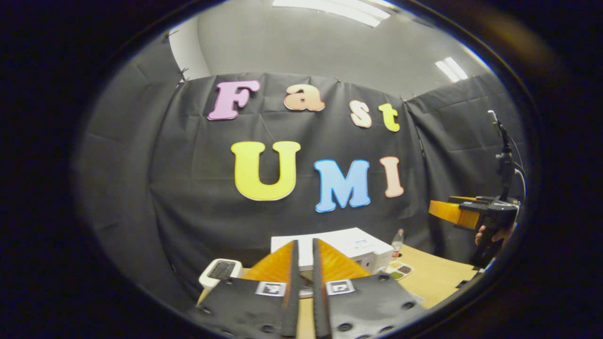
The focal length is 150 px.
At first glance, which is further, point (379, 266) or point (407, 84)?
point (407, 84)

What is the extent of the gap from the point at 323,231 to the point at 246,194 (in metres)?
0.45

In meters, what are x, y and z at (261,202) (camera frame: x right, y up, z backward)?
(-0.189, -0.161, -0.675)

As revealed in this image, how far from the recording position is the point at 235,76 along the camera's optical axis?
29.67 inches

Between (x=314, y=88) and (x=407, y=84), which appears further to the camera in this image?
(x=407, y=84)

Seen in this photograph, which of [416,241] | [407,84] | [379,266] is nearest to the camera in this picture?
[379,266]

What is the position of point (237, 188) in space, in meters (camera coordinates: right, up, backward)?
(-0.301, -0.088, -0.655)

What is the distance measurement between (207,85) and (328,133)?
2.862 ft

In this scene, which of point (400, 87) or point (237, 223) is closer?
point (237, 223)

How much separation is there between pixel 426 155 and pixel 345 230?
972 millimetres

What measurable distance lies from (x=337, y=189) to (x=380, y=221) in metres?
0.41

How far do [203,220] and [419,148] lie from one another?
62.02 inches

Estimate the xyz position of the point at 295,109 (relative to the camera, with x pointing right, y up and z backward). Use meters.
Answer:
(-0.035, 0.412, -0.806)

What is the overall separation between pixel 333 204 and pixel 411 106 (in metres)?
1.29

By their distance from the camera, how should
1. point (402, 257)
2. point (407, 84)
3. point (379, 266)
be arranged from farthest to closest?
point (407, 84)
point (402, 257)
point (379, 266)

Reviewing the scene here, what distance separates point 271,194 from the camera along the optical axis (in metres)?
0.69

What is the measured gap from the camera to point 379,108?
0.98 m

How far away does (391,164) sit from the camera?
2.989 feet

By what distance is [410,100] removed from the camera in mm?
1021

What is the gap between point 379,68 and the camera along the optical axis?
1.47 m

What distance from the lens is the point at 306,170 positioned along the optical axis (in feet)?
2.53

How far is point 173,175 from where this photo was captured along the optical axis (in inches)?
21.88

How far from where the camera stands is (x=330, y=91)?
89.1 centimetres
